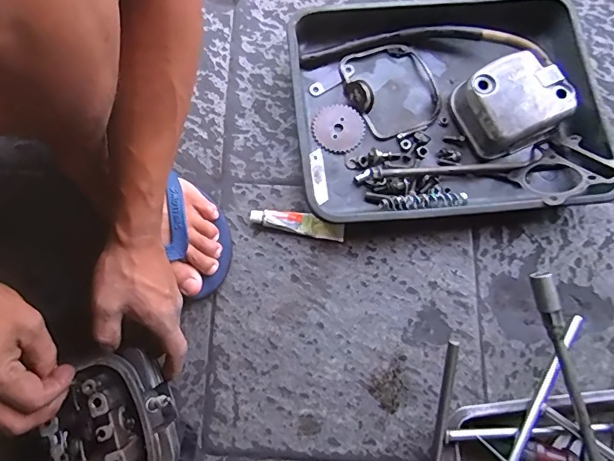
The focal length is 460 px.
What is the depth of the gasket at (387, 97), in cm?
58.4
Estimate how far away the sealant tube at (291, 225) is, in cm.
53.9
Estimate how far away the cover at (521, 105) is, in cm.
55.4
